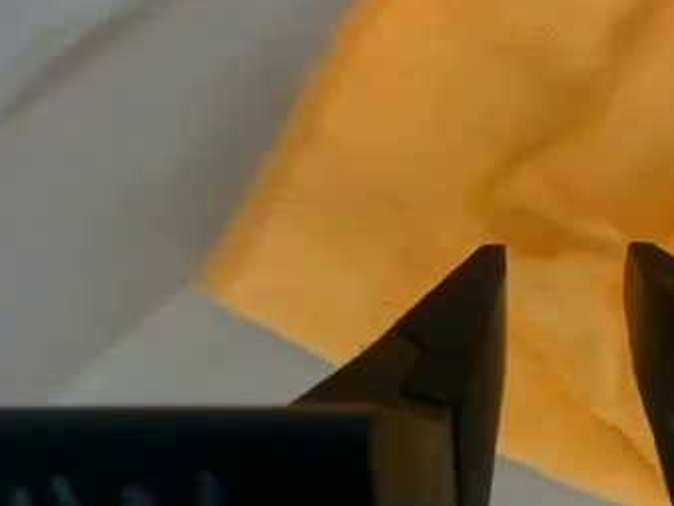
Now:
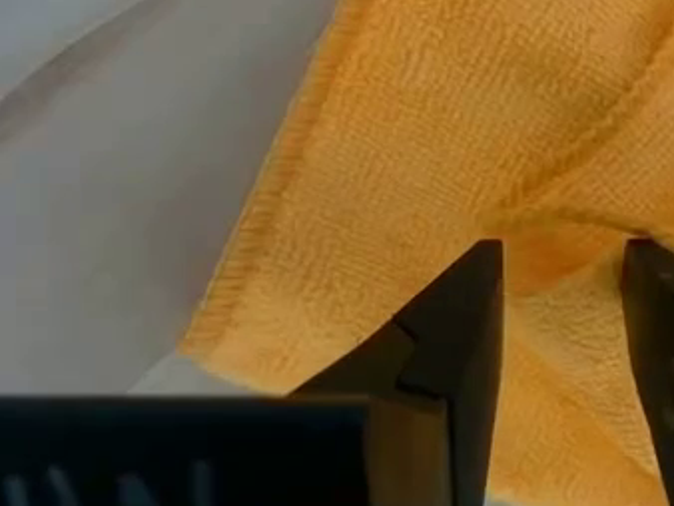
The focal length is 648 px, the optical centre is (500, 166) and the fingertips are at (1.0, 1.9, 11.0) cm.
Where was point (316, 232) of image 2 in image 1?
[325, 188]
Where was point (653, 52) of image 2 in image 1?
[624, 50]
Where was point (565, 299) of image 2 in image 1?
[546, 260]
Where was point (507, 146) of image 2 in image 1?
[495, 122]
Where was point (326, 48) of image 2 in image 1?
[343, 33]
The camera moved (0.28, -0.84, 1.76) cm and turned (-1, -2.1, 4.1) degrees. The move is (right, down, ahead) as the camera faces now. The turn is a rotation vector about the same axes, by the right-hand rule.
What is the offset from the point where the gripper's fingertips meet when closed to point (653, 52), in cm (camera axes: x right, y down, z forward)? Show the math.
In image 1: (624, 50)
Lens distortion: small
Corrected for the turn = (624, 50) rotated by (1, 2.1, -4.1) degrees = (640, 28)
Parallax in y = 28 − 52 = -24 px
Pixels from centre = 28 − 166 = -138 px
Depth = (focal length × move down − pixels from centre × move ahead) / parallax = (648 × (-0.84) − (-138) × 1.76) / (-24) = (-544.32 − (-242.88)) / (-24) = -301.44 / (-24) = 12.6 cm
Right of the camera = (x − centre x) × depth / focal length = (653 − 500) × 12.6 / 648 = 3.0 cm
Down from the camera = (y − centre y) × depth / focal length = (52 − 166) × 12.6 / 648 = -2.2 cm
From the fingertips = (right, down, depth) − fingertips = (3.0, -2.2, 12.6) − (1.0, 1.9, 11.0) = (2.0, -4.1, 1.6) cm
If I closed now, would that point be between the fingertips? no
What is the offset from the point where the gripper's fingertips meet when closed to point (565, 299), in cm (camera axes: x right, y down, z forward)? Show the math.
In image 1: (546, 260)
Lens distortion: small
Corrected for the turn = (546, 260) rotated by (1, 2.1, -4.1) degrees = (576, 244)
Parallax in y = 244 − 299 = -55 px
Pixels from centre = 244 − 166 = 78 px
Depth = (focal length × move down − pixels from centre × move ahead) / parallax = (648 × (-0.84) − 78 × 1.76) / (-55) = (-544.32 − 137.28) / (-55) = -681.6 / (-55) = 12.4 cm
Right of the camera = (x − centre x) × depth / focal length = (565 − 500) × 12.4 / 648 = 1.2 cm
Down from the camera = (y − centre y) × depth / focal length = (299 − 166) × 12.4 / 648 = 2.5 cm
From the fingertips = (right, down, depth) − fingertips = (1.2, 2.5, 12.4) − (1.0, 1.9, 11.0) = (0.2, 0.6, 1.4) cm
If I closed now, would that point be between the fingertips? maybe
